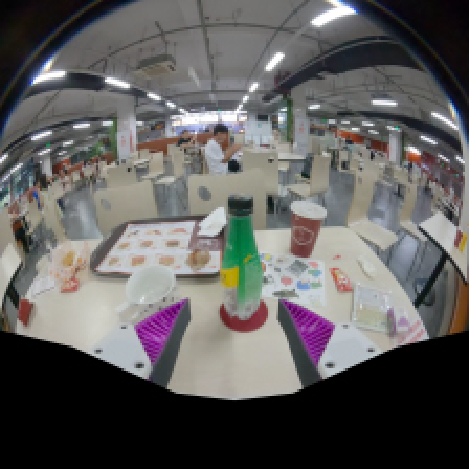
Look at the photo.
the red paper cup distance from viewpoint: 38 centimeters
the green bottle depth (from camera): 21 centimeters
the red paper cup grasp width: 6 centimeters
